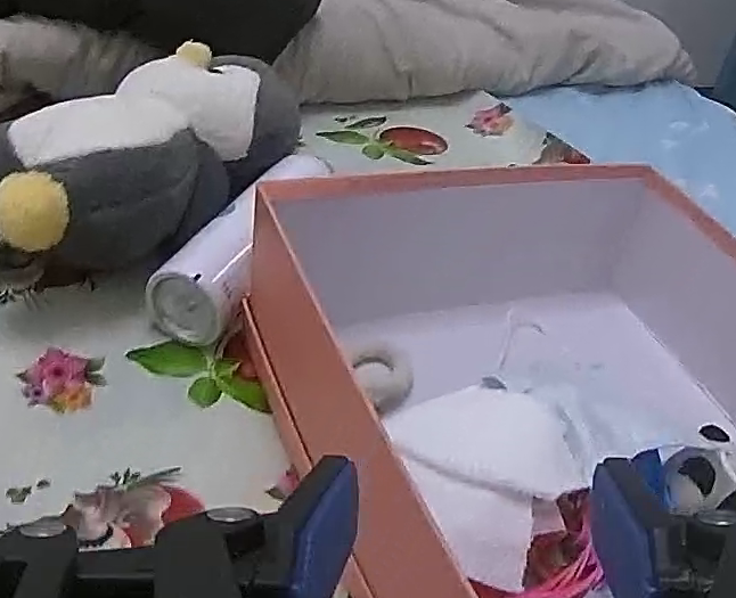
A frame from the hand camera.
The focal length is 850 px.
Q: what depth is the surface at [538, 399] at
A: It's about 466 millimetres away.
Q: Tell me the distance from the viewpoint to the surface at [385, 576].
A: The depth is 375 millimetres.
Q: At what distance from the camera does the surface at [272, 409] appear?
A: The depth is 525 millimetres.
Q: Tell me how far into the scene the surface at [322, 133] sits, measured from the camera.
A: Its depth is about 841 millimetres.
